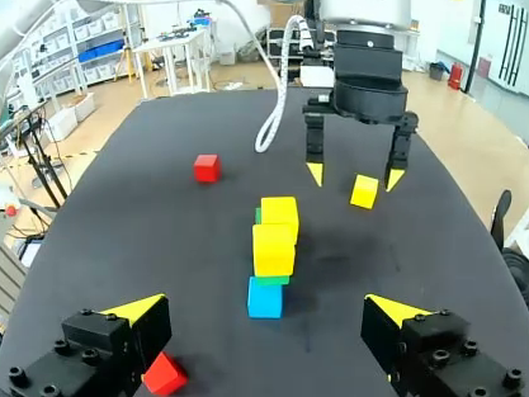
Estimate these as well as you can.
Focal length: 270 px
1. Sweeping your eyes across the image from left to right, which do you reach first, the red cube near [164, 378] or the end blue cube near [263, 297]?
the red cube
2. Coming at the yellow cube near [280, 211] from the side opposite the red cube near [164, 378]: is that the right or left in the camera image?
right
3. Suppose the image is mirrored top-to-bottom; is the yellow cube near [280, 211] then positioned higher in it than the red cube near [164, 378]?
no
